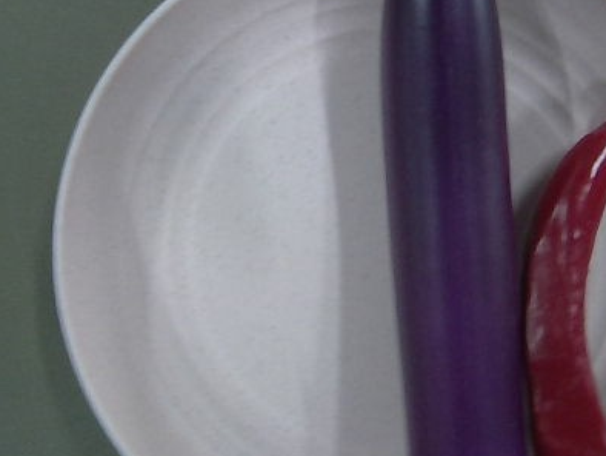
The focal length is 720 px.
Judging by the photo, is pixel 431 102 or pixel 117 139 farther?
pixel 117 139

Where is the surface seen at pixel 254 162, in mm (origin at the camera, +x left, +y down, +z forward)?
(17, -23, 251)

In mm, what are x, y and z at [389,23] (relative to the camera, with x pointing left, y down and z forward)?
(-28, -66, 227)

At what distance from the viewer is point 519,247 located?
0.245 meters

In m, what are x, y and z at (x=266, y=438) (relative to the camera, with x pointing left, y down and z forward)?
(0.012, 0.073, 0.256)

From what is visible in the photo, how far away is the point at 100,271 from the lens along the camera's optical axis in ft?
0.807

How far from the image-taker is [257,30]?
0.245 metres

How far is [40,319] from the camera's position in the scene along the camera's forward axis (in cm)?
26.7

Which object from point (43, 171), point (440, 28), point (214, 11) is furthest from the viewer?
point (43, 171)

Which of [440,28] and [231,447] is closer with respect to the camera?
[440,28]

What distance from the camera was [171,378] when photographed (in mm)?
253

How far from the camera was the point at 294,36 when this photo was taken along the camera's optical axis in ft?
0.813

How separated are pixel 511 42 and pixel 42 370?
20.6 centimetres

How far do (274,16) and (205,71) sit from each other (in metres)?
0.031

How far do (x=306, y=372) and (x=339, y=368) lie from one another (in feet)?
0.038

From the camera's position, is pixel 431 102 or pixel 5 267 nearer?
pixel 431 102

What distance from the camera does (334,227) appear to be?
0.823 ft

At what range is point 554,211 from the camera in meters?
0.234

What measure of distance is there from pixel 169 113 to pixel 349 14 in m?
0.071

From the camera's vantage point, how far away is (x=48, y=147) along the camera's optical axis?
26.2 centimetres

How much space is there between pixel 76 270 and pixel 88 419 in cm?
6.3

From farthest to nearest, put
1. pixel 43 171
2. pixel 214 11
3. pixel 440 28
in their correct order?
pixel 43 171, pixel 214 11, pixel 440 28

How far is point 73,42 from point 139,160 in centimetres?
5.3
